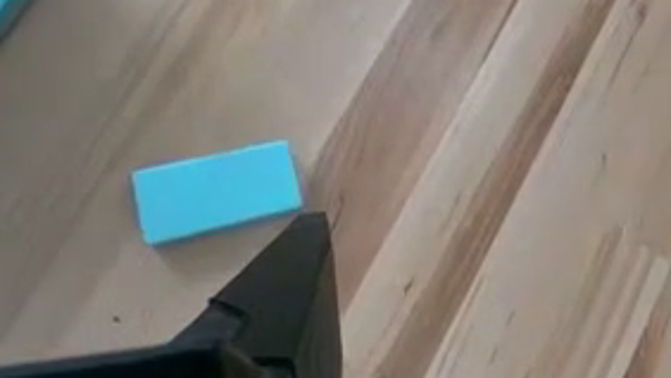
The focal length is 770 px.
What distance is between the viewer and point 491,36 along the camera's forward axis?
362 millimetres

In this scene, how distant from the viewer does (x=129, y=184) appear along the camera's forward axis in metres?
0.33

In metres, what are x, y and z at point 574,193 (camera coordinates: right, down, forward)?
(0.115, 0.003, 0.361)

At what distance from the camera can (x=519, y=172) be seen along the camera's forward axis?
14.08 inches

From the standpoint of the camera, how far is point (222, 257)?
0.34m

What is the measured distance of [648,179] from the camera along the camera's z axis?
0.37 metres

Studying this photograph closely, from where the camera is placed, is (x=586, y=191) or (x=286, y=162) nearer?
(x=286, y=162)

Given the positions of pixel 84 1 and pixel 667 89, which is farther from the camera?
pixel 667 89

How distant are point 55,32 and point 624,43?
0.26 metres

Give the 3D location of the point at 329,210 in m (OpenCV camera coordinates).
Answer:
(-0.001, 0.009, 0.344)

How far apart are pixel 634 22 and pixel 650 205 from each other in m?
0.10

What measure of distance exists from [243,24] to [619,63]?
18.3cm

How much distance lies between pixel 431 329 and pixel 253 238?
0.09 meters

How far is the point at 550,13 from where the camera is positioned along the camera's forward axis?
0.37 meters

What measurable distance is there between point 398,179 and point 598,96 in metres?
0.11

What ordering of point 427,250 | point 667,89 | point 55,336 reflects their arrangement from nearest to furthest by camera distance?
point 55,336 < point 427,250 < point 667,89

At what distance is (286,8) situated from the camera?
35.0 cm

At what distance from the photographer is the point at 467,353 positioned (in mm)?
347

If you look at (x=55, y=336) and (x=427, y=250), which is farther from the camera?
(x=427, y=250)

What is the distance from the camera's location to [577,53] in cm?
36.7

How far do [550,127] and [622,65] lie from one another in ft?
0.17

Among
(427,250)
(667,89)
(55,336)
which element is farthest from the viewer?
(667,89)

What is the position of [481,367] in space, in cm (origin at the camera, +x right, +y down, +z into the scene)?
(6.6, 8.0, 34.7)
